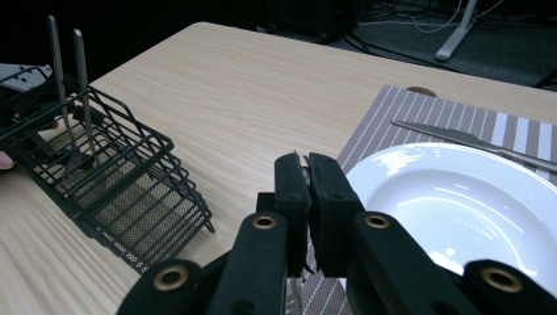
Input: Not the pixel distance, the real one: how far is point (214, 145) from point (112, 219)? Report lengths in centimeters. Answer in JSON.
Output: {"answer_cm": 15.2}
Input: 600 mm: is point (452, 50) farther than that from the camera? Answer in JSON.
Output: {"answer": true}
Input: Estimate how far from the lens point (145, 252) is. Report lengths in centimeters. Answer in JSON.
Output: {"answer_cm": 28.4}
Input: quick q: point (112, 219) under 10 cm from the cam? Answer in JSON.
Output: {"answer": false}
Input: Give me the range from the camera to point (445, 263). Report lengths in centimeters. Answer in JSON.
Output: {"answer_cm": 24.7}
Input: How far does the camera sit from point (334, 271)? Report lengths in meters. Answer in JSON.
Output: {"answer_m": 0.080}
